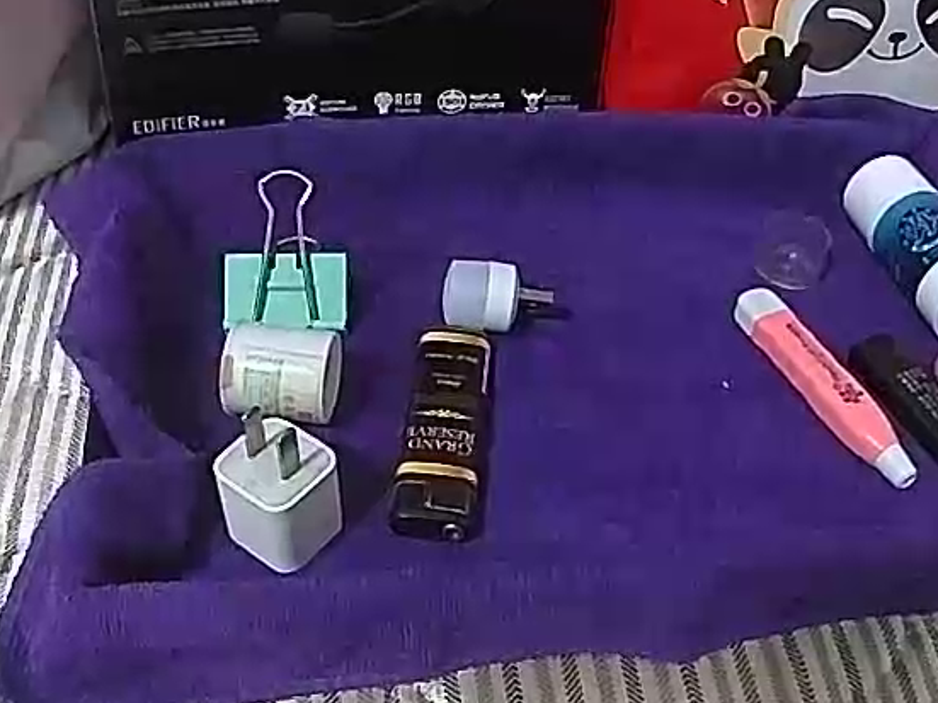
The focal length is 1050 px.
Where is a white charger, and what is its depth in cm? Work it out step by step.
Pixel: (280, 494)
Edges: (230, 442), (330, 542)
Size in pixels = √((330 - 230)² + (542 - 442)²) = 141 px
Physical size ≈ 3.9 cm
Distance from the camera = focal length × physical size / size in pixels = 1050 × 3.9 / 141 = 29.0 cm
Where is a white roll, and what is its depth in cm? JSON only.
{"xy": [280, 375], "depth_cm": 30.1}
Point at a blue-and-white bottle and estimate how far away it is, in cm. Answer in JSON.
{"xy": [920, 237], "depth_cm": 34.7}
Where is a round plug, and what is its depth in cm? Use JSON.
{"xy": [491, 302], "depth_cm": 33.2}
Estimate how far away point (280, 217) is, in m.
0.374
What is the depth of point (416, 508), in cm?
28.8
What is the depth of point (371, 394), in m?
0.329
